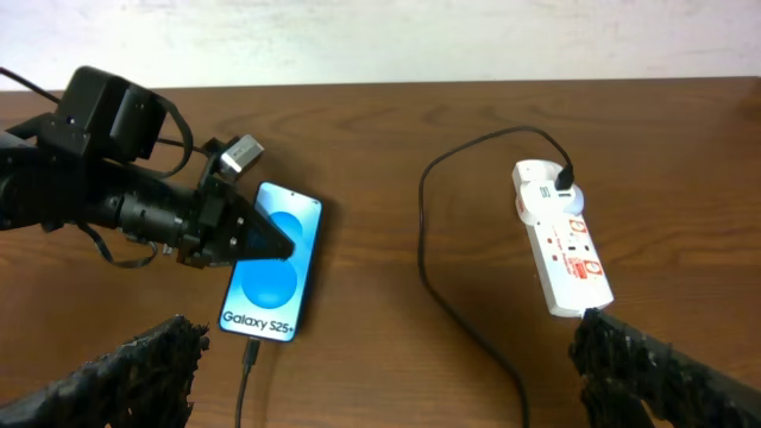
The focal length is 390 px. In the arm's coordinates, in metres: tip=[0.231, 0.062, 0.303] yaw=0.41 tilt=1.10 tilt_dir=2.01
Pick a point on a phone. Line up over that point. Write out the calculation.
Phone: at (263, 302)
Where the gripper would land: below the image
Gap right in the image ≈ -0.122 m
Gap up in the image ≈ 0.127 m
Image right, in the arm's axes = (cos(yaw), sin(yaw)) = (cos(0.41), sin(0.41)) = (0.917, 0.399)
Image up, in the arm's axes = (-sin(yaw), cos(yaw)) = (-0.399, 0.917)
Move = gap right * image right + gap up * image up = -0.122 * (0.917, 0.399) + 0.127 * (-0.399, 0.917) = (-0.163, 0.068) m
New position = tip + move = (0.231, 0.062) + (-0.163, 0.068) = (0.068, 0.130) m
Distance to move = sqrt((-0.163)^2 + 0.068^2) = 0.177 m
Lined up already (within 0.02 m)? 0.177 >= 0.02, so no
